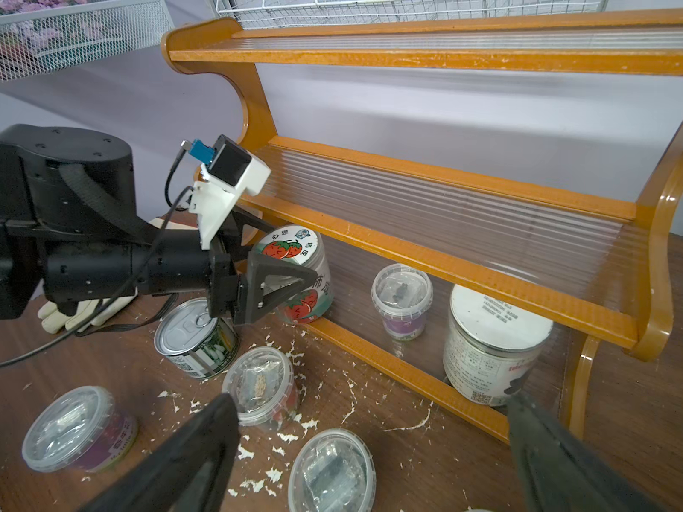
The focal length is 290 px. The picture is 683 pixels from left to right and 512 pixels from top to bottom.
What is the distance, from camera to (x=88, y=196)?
203 millimetres

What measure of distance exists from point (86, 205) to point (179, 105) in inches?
23.76

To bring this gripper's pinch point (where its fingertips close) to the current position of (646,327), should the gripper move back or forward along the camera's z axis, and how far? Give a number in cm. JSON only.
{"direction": "forward", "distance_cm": 6.1}

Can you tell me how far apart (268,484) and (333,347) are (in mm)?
144

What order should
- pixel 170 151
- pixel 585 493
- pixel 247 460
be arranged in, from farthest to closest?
pixel 170 151 > pixel 247 460 > pixel 585 493

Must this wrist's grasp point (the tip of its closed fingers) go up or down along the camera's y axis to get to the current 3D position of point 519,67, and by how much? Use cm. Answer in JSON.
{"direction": "up", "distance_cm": 14.6}

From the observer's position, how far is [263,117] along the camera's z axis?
44.8cm

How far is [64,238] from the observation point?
0.217m

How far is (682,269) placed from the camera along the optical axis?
1.136 ft

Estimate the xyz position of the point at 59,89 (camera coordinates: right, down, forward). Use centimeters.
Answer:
(-49.4, -27.6, 55.3)

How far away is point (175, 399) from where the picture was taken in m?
0.380

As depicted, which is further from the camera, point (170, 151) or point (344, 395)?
point (170, 151)

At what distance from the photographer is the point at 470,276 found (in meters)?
0.221

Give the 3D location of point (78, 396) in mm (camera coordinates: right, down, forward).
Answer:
(-272, 136, 333)

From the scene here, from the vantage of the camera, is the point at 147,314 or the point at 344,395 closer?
the point at 344,395

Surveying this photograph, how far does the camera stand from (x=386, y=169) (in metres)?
0.358

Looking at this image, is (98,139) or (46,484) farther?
(46,484)

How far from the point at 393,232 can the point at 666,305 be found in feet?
0.645

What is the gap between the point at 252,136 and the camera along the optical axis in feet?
1.458

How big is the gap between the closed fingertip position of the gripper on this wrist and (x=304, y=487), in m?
0.192

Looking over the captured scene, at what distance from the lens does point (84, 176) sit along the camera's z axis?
20.2cm

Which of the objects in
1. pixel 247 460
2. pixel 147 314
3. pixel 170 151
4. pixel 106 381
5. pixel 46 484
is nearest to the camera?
pixel 247 460

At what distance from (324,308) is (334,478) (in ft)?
0.522

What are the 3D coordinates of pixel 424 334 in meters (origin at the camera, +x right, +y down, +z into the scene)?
(0.108, 0.093, 0.360)

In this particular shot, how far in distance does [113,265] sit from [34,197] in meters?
0.059

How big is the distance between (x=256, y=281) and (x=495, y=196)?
0.248 m

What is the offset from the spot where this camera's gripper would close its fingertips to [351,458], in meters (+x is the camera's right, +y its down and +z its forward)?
(0.000, 0.108, 0.146)
